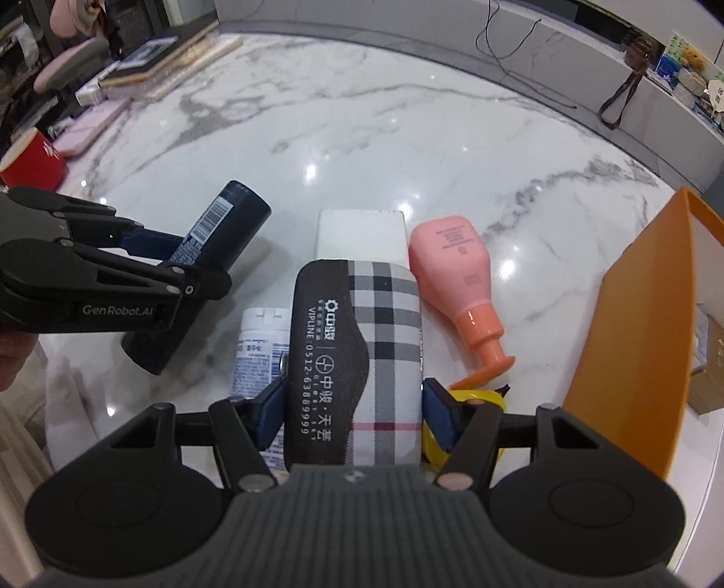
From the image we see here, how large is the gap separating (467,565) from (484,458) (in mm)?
30

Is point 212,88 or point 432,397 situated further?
point 212,88

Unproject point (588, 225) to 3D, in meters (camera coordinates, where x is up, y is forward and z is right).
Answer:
(0.074, 0.257, 0.216)

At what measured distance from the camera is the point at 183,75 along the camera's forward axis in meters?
0.395

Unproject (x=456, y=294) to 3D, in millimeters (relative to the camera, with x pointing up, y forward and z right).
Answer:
(6, 190, 58)

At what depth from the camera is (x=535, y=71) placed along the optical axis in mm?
1078

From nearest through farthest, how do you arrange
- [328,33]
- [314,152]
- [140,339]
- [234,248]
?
[140,339]
[234,248]
[314,152]
[328,33]

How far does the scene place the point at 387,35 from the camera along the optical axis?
1.319 metres

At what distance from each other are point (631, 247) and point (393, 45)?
1594 mm

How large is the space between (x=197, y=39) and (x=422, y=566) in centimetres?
67.9

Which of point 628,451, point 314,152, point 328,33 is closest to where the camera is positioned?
point 628,451

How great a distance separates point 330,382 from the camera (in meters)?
0.126

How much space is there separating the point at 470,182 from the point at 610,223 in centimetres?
15.2

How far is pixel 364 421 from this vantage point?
12.0cm

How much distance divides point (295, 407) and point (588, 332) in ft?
0.716

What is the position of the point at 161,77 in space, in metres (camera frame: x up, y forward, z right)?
(0.358, 0.377, -0.305)

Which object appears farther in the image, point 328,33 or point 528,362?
point 328,33

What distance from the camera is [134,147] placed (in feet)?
1.083

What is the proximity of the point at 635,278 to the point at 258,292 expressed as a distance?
0.261 meters

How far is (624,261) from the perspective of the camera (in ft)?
0.644

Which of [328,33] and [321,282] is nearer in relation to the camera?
[321,282]

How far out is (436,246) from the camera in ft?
0.649

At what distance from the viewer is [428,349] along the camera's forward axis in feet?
0.697
